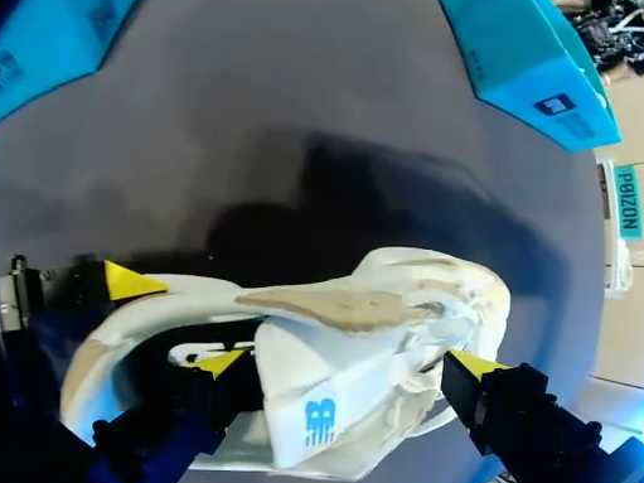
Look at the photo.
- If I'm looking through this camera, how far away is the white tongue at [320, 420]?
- 0.074 m.
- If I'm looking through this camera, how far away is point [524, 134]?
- 0.285 m.
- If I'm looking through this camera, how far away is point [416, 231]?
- 0.215 m.
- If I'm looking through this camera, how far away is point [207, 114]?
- 0.168 m.
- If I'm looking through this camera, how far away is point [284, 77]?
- 0.186 m.
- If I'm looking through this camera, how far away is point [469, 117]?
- 0.245 m.
